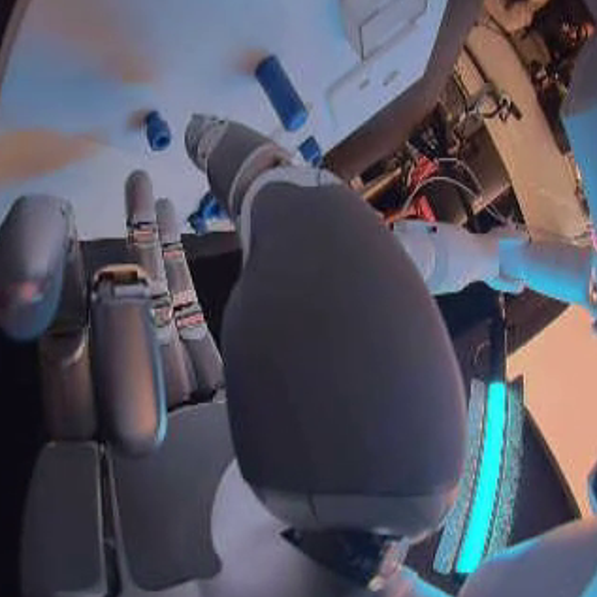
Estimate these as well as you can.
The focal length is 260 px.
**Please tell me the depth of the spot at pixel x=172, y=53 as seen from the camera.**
86 mm

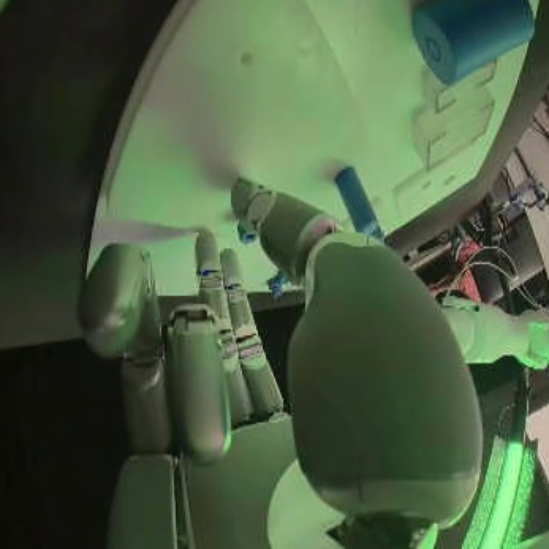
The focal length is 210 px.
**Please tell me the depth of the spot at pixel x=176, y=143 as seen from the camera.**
83 mm

